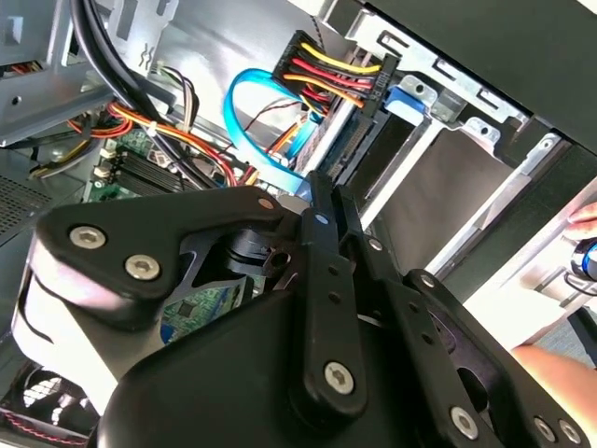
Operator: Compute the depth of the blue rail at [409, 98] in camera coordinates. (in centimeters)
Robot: Depth: 15.8cm.
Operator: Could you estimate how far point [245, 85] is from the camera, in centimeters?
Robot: Estimated at 31.1cm.
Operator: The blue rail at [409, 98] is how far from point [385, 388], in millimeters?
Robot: Close to 124mm.
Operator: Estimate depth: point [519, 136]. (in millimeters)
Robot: The camera is 154mm from point [519, 136].
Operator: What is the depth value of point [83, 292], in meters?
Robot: Its depth is about 0.068m.
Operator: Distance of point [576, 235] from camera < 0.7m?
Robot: Yes
